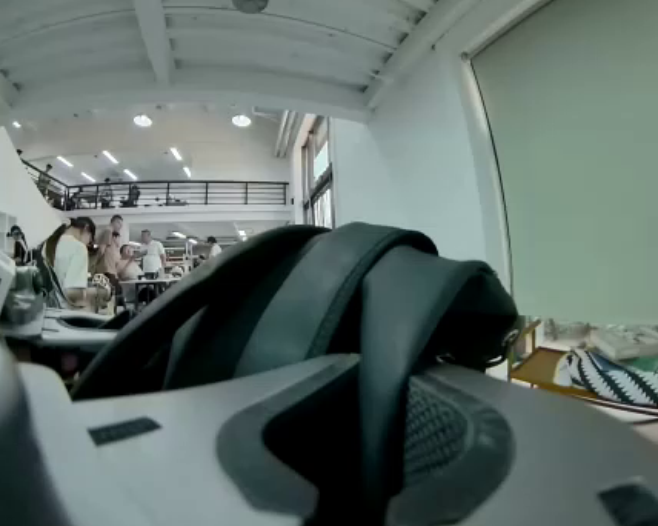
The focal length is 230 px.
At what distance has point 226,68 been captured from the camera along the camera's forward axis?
1615 mm

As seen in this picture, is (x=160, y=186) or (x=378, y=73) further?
(x=160, y=186)

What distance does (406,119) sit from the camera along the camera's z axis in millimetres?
1601

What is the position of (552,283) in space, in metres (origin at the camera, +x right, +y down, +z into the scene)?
(1.128, 0.138, 0.862)

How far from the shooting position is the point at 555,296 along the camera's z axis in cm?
85.0

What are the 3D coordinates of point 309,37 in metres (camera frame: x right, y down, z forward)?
(-0.224, -1.748, 1.356)

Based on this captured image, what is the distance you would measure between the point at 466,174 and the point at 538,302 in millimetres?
842

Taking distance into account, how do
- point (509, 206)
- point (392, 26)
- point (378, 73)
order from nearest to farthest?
point (509, 206) < point (392, 26) < point (378, 73)

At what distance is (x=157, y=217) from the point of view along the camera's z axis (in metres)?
5.846

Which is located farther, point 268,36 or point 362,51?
point 362,51

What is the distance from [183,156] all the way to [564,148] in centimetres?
749.2

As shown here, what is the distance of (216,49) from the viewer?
4.576 feet

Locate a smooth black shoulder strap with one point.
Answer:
[378, 340]

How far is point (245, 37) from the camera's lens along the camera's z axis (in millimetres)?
1317

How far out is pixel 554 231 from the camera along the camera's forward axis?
833 mm

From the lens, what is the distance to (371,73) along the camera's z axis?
5.661 feet

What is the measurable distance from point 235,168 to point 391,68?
5.562 meters

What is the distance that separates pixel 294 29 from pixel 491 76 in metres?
1.485
